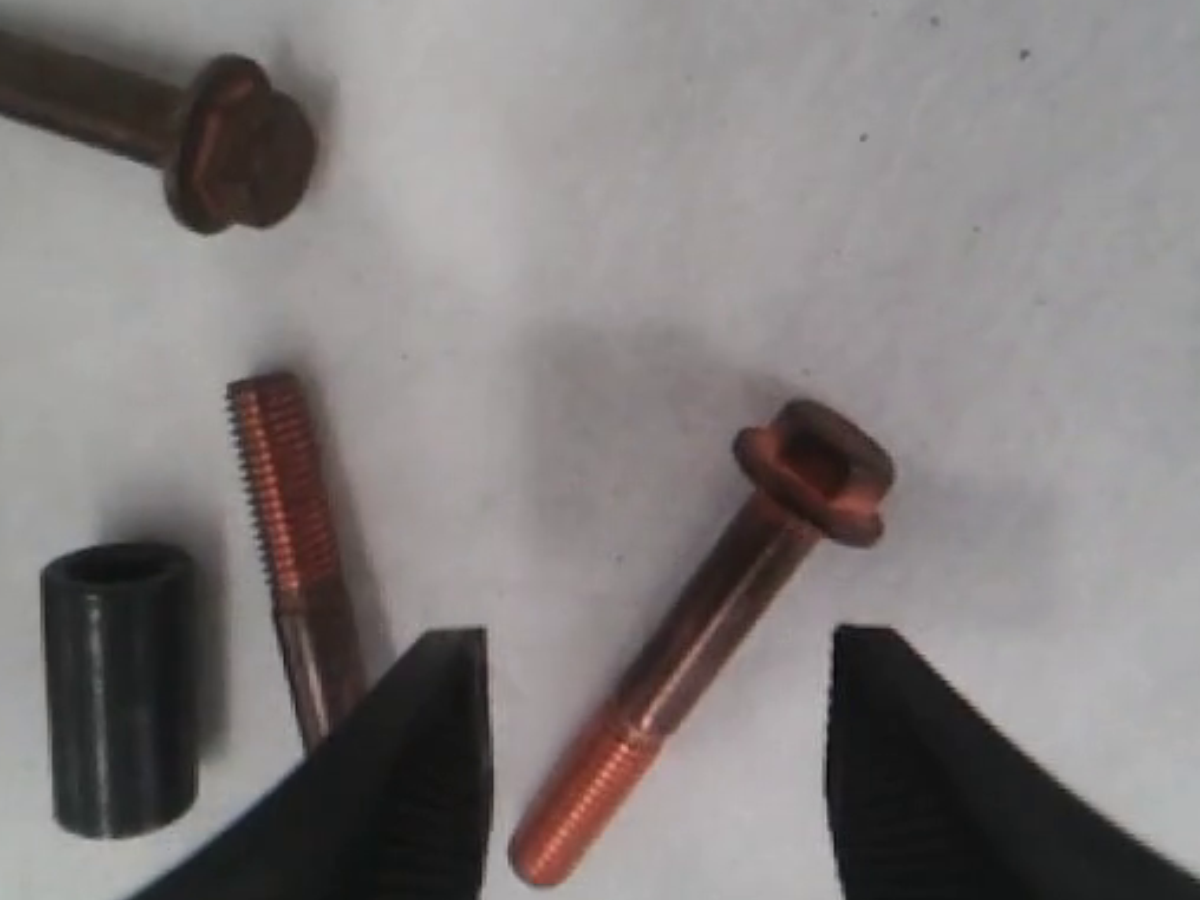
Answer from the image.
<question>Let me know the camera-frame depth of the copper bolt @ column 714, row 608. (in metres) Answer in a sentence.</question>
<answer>The camera sees the copper bolt @ column 714, row 608 at a depth of 0.141 metres.</answer>
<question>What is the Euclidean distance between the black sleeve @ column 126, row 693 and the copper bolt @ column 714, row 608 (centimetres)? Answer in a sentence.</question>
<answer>Measured point to point, the black sleeve @ column 126, row 693 and the copper bolt @ column 714, row 608 are 7.4 centimetres apart.</answer>
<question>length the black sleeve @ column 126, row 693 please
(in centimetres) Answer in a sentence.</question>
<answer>The real-world length of the black sleeve @ column 126, row 693 comes to approximately 3.7 centimetres.</answer>
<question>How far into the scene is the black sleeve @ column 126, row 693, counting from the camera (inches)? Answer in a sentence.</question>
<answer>The range from the camera to the black sleeve @ column 126, row 693 is 5.8 inches.</answer>
